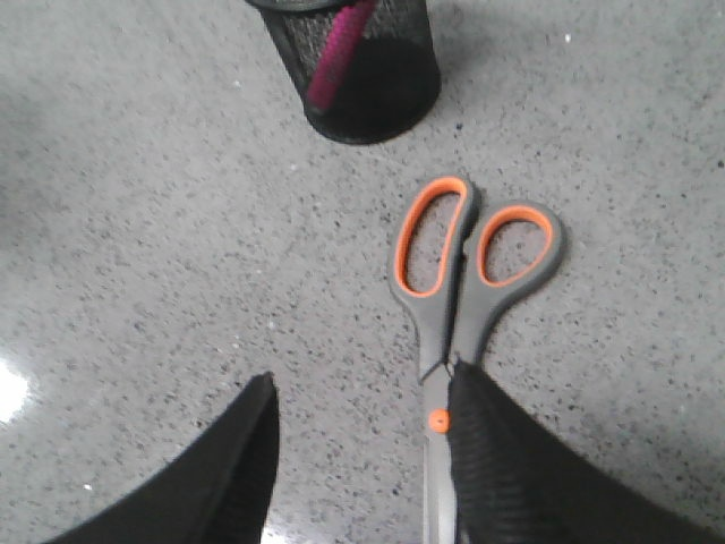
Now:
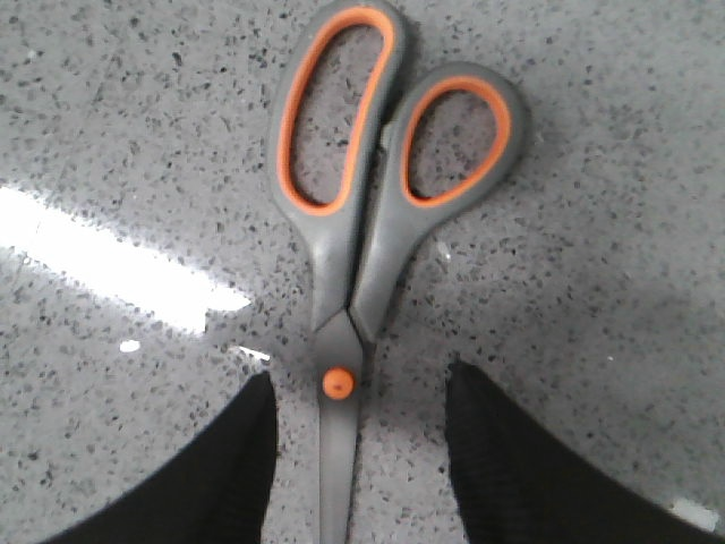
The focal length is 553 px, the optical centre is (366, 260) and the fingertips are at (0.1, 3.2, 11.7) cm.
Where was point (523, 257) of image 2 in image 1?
[585, 326]
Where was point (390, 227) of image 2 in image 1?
[472, 300]
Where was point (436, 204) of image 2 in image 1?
[504, 284]
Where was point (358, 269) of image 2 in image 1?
[452, 333]
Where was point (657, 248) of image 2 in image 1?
[700, 314]
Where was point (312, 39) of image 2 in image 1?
[415, 199]
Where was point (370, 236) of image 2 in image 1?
[459, 309]
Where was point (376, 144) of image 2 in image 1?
[460, 252]
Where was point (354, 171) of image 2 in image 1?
[445, 267]
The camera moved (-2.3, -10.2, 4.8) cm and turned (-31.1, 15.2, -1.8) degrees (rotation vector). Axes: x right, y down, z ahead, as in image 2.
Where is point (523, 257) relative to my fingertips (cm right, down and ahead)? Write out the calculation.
In image 1: (585, 326)
Lens distortion: small
With the camera's turn undone = (585, 326) rotated by (31.1, -15.2, 1.8) degrees = (439, 20)
Disparity in y = 20 − 257 = -237 px
Pixels from centre = 20 − 260 = -240 px
Depth = (focal length × move down − pixels from centre × move ahead) / disparity = (553 × (-10.2) − (-240) × 4.8) / (-237) = (-5640.6 − (-1152)) / (-237) = -4488.6 / (-237) = 18.9 cm
Right of the camera = (x − centre x) × depth / focal length = (523 − 366) × 18.9 / 553 = 5.4 cm
Down from the camera = (y − centre y) × depth / focal length = (257 − 260) × 18.9 / 553 = -0.1 cm
From the fingertips = (right, down, depth) − fingertips = (5.4, -0.1, 18.9) − (0.1, 3.2, 11.7) = (5.3, -3.3, 7.2) cm
Between the fingers? no
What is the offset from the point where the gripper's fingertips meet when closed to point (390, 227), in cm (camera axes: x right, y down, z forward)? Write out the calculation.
In image 1: (472, 300)
Lens distortion: small
With the camera's turn undone = (472, 300) rotated by (31.1, -15.2, 1.8) degrees = (328, -20)
Disparity in y = -20 − 227 = -247 px
Pixels from centre = -20 − 260 = -280 px
Depth = (focal length × move down − pixels from centre × move ahead) / disparity = (553 × (-10.2) − (-280) × 4.8) / (-247) = (-5640.6 − (-1344)) / (-247) = -4296.6 / (-247) = 17.4 cm
Right of the camera = (x − centre x) × depth / focal length = (390 − 366) × 17.4 / 553 = 0.8 cm
Down from the camera = (y − centre y) × depth / focal length = (227 − 260) × 17.4 / 553 = -1.0 cm
From the fingertips = (right, down, depth) − fingertips = (0.8, -1.0, 17.4) − (0.1, 3.2, 11.7) = (0.7, -4.2, 5.7) cm
Between the fingers? no
